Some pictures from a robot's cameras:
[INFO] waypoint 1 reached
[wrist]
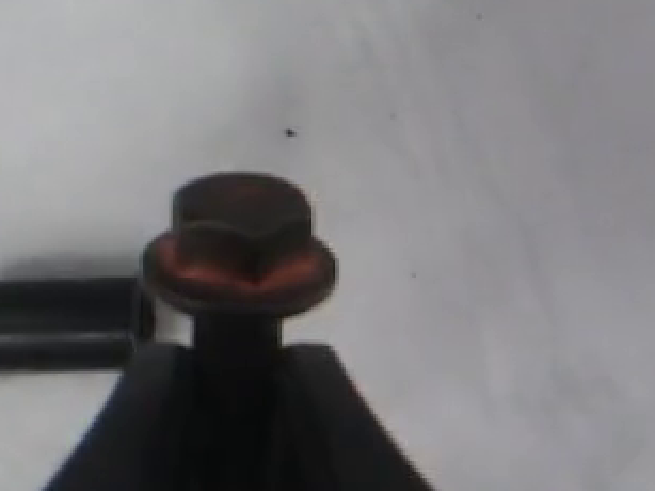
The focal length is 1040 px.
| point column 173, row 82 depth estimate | 19.2cm |
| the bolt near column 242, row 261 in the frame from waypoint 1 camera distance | 10.1cm |
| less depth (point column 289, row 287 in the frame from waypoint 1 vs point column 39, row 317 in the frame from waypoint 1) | point column 289, row 287 in the frame from waypoint 1 |
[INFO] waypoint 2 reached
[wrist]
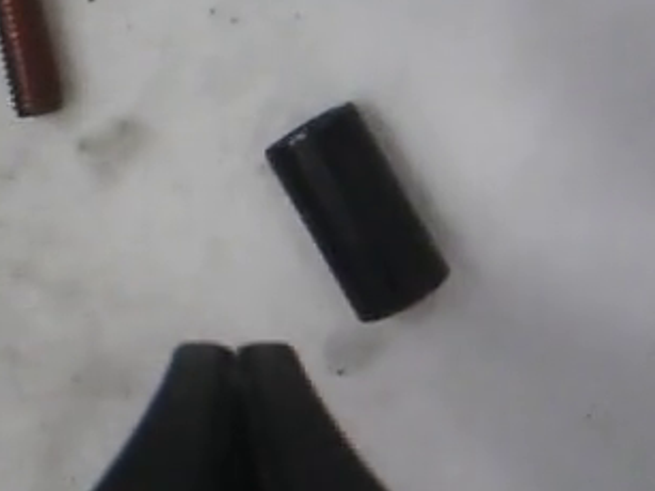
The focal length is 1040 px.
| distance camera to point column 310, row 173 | 17.1cm |
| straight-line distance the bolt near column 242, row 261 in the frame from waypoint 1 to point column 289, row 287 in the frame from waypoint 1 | 0.5cm |
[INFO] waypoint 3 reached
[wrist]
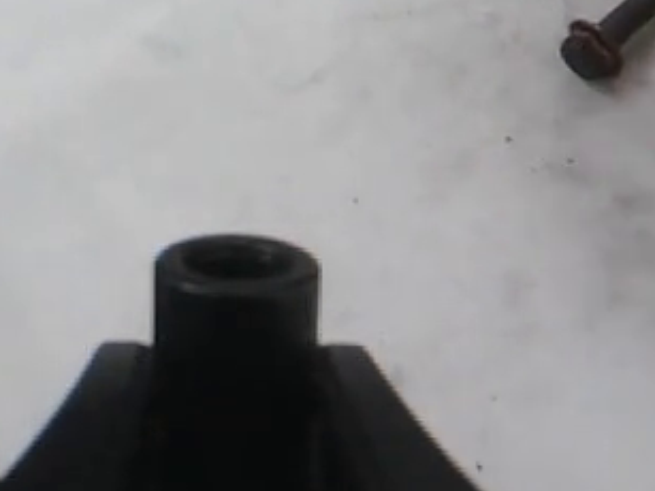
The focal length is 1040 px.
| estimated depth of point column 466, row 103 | 35.1cm |
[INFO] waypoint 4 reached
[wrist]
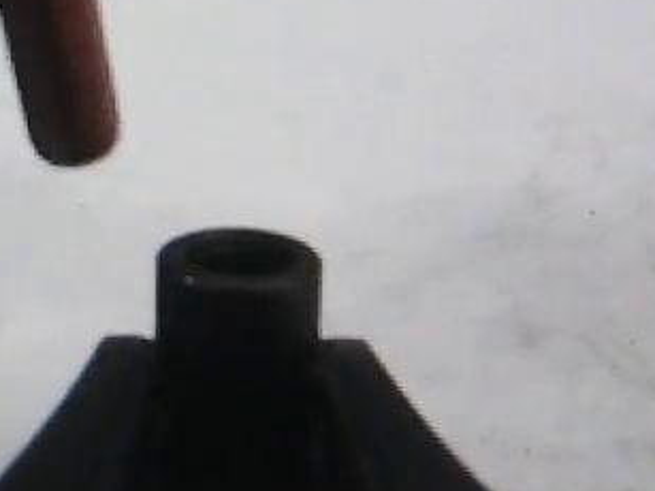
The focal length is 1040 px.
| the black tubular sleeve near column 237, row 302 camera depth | 10.5cm |
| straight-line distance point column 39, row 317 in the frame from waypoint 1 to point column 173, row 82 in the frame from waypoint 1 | 4.9cm |
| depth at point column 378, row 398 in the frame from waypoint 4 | 10.4cm |
